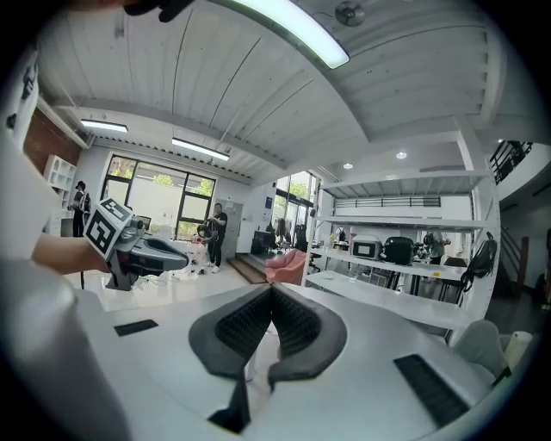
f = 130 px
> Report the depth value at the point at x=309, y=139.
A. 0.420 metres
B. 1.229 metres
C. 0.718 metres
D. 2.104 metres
D
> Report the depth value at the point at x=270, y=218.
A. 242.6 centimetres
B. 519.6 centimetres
B
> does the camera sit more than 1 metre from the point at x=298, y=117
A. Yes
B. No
A
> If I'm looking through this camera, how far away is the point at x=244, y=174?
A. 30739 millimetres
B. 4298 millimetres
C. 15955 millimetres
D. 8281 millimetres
B
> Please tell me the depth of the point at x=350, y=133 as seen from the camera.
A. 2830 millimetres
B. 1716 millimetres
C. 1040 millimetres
B
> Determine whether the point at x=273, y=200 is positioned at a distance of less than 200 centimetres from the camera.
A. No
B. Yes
A
